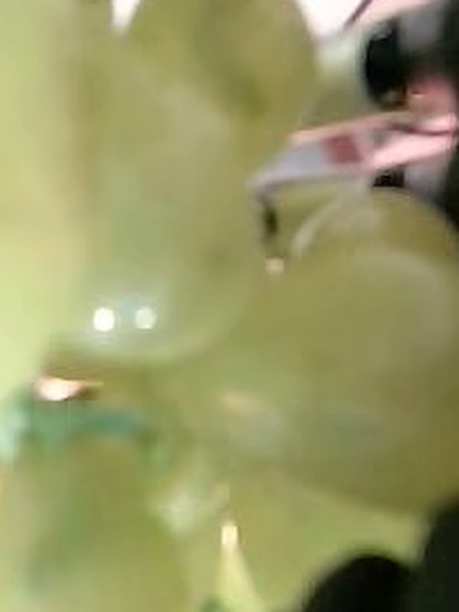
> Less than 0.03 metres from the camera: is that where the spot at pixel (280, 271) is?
no
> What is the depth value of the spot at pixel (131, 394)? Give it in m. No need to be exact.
0.07
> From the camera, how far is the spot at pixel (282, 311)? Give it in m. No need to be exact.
0.06
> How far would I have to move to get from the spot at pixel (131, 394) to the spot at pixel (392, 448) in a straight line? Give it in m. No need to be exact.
0.02
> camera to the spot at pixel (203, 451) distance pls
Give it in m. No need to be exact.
0.07
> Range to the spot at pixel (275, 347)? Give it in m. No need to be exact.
0.06
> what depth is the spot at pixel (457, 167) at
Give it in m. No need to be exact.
0.08
